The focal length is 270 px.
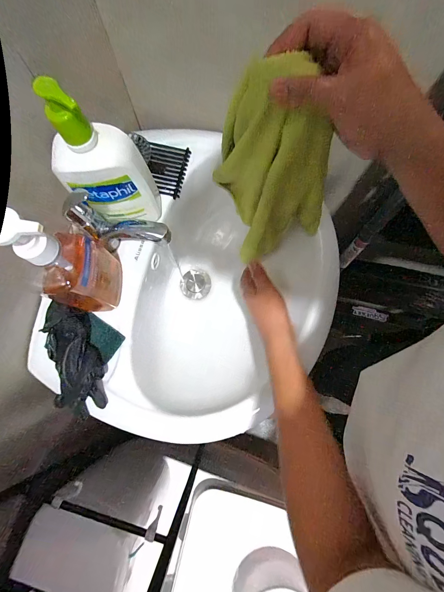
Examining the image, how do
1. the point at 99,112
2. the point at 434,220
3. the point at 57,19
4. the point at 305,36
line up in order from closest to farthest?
the point at 305,36 → the point at 434,220 → the point at 57,19 → the point at 99,112

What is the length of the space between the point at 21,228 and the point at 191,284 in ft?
1.089

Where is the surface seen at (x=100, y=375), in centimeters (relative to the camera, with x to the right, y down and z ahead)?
(-15.8, 10.4, 35.5)

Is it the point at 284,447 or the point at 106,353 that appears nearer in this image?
the point at 284,447

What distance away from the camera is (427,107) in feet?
0.658

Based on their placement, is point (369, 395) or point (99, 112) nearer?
point (369, 395)

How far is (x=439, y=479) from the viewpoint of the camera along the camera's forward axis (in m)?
0.152

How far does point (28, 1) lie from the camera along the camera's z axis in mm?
364

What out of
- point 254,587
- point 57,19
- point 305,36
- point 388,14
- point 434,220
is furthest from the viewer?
point 254,587

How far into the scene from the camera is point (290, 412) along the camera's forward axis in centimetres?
30.5

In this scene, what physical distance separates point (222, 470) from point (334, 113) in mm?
828

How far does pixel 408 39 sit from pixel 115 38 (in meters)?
0.383

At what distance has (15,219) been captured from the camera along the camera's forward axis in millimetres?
213

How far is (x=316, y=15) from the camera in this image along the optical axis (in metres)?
0.188

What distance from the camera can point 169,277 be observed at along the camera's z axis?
0.512 metres

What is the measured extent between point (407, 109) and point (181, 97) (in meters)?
0.377

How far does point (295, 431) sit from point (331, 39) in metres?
0.343

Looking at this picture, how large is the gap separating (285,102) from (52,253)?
241 millimetres

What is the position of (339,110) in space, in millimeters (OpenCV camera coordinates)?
(92, -144, 213)

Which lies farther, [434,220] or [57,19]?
[57,19]

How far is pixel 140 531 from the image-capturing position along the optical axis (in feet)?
1.249

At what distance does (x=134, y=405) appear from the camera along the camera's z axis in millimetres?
364

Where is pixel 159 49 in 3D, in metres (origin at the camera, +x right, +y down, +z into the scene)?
(-0.089, -0.352, 0.390)
